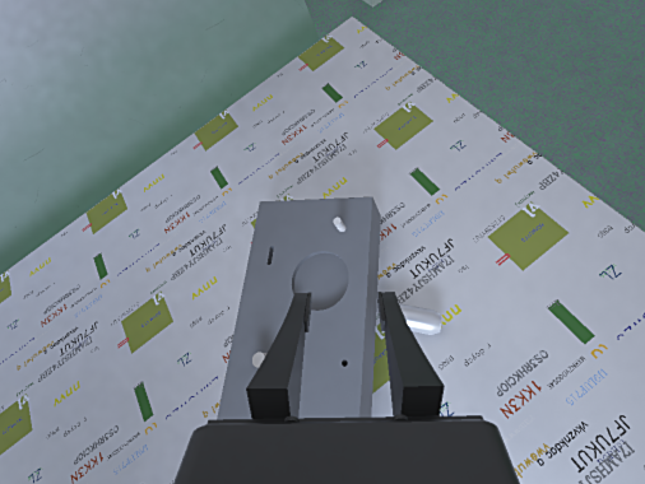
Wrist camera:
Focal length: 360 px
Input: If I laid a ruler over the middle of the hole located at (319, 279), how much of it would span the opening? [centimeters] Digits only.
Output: 5.1
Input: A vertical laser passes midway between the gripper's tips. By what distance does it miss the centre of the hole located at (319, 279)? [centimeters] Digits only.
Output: 6.5
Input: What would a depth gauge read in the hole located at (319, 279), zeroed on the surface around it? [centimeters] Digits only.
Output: 0.6
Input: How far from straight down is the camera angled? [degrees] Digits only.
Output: 27
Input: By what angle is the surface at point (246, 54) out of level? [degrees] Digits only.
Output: 90
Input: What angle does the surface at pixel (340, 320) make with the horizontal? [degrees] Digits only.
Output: 0
